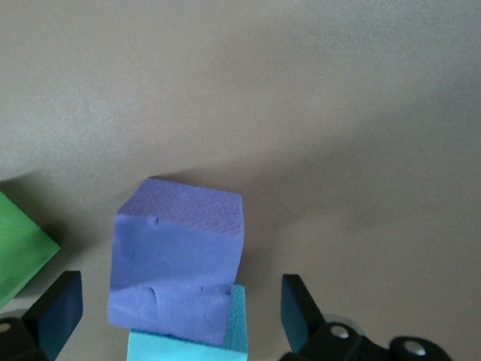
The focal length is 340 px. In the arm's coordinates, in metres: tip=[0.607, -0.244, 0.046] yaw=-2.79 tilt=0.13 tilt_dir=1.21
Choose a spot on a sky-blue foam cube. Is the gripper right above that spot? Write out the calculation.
Sky-blue foam cube: at (188, 348)
Spot straight below the gripper: (182, 291)
Offset right in the image ≈ 0.003 m
Offset up in the image ≈ -0.028 m
Image right, in the arm's axes = (cos(yaw), sin(yaw)) = (cos(-2.79), sin(-2.79)) = (-0.939, -0.344)
Image up, in the arm's axes = (-sin(yaw), cos(yaw)) = (0.344, -0.939)
Move = offset right × image right + offset up × image up = 0.003 × (-0.939, -0.344) + (-0.028) × (0.344, -0.939) = (-0.012, 0.025) m
New position = tip + move = (0.607, -0.244) + (-0.012, 0.025) = (0.595, -0.219) m
Length of the move = √((-0.012)² + 0.025²) = 0.028 m
Lined up (within 0.02 m)? 0.028 ≥ 0.02, so no
